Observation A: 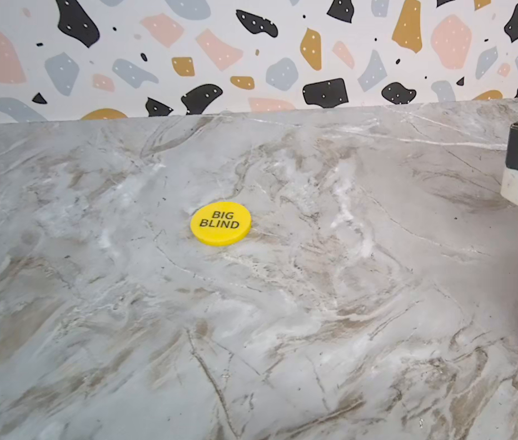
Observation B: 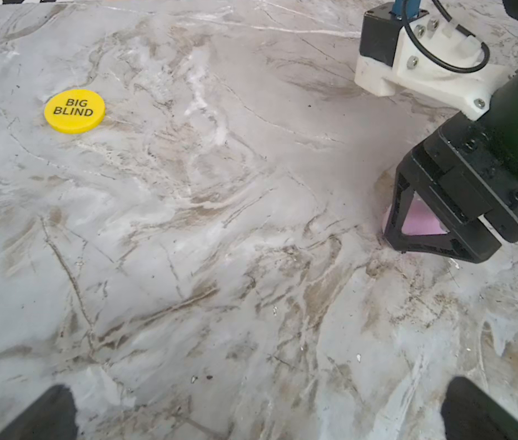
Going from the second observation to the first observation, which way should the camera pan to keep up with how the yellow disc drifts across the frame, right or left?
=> right
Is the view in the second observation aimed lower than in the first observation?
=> yes
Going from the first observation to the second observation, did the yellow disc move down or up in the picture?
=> up
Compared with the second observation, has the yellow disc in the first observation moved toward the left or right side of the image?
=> right
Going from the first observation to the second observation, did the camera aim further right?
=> yes
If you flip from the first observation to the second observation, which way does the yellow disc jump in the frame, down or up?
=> up
